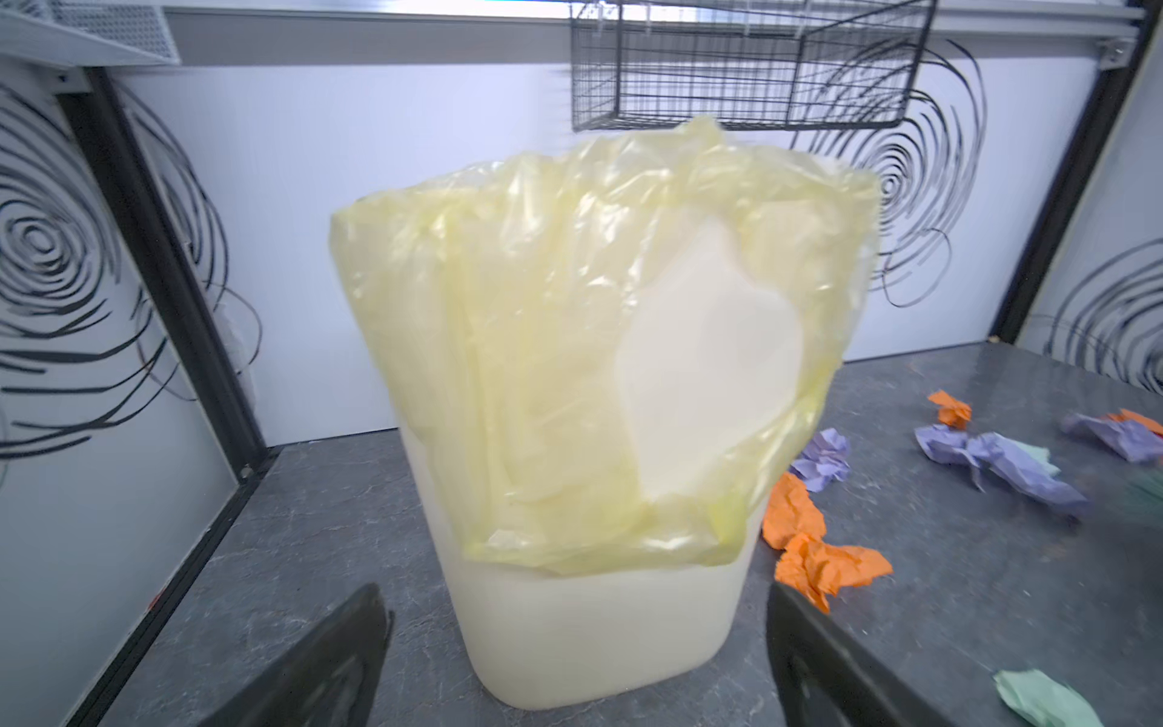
Give the position of the yellow liner in the camera frame (x right, y down, z forward), in centimetres. (-1.4, -0.7, 13.1)
